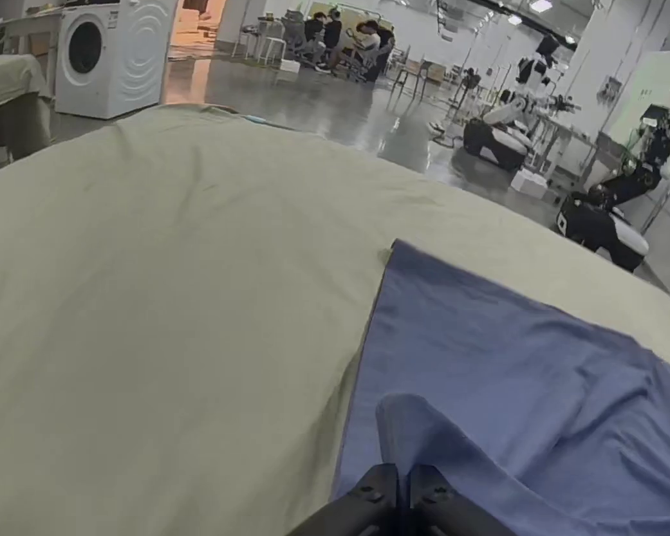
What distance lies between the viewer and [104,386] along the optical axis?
233mm

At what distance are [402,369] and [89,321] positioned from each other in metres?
0.284

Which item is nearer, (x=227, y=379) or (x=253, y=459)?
(x=253, y=459)

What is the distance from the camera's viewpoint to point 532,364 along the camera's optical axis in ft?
1.148

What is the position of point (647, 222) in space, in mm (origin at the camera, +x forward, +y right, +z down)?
(2623, 2956, -544)

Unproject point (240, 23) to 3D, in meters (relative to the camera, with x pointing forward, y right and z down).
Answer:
(5.773, -1.921, -4.500)

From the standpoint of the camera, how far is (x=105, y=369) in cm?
24.5

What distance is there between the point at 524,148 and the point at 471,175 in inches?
40.75

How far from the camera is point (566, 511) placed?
0.209 metres

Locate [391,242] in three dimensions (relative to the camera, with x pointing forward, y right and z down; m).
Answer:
(0.515, 0.079, -0.036)

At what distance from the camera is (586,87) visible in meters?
4.437

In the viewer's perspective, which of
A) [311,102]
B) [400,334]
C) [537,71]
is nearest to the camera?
[400,334]

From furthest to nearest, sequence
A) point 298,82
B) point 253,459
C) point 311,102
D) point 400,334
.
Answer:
point 298,82
point 311,102
point 400,334
point 253,459

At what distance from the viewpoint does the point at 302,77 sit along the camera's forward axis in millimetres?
5156

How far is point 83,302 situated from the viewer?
291mm

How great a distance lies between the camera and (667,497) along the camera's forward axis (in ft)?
0.705

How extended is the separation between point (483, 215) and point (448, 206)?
94mm

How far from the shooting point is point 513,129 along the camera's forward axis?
3630mm

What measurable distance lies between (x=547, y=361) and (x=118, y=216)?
54.6 centimetres

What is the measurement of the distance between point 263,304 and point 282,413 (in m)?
0.121

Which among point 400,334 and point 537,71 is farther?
point 537,71

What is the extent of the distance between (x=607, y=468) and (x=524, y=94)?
390.7 cm
